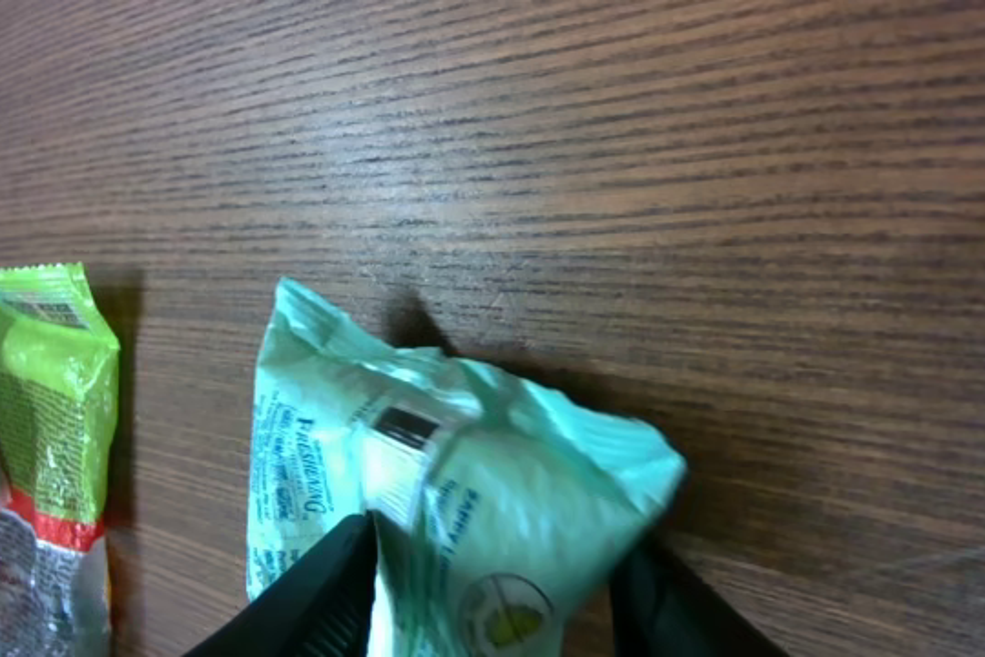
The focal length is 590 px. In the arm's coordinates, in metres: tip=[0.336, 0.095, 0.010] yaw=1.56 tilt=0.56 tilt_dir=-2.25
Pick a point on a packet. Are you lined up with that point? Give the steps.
Packet: at (517, 484)
Spot straight below the gripper: (491, 544)
Offset right in the image ~ 0.008 m
Offset up in the image ~ 0.014 m
Image right, in the arm's axes = (cos(yaw), sin(yaw)) = (cos(1.56), sin(1.56)) = (0.011, 1.000)
Image up, in the arm's axes = (-sin(yaw), cos(yaw)) = (-1.000, 0.011)
Move = offset right * image right + offset up * image up = 0.008 * (0.011, 1.000) + 0.014 * (-1.000, 0.011) = (-0.014, 0.008) m
New position = tip + move = (0.336, 0.095) + (-0.014, 0.008) = (0.322, 0.103) m
Distance to move = sqrt((-0.014)**2 + 0.008**2) = 0.016 m
Lined up (within 0.02 m)? 0.016 < 0.02, so yes
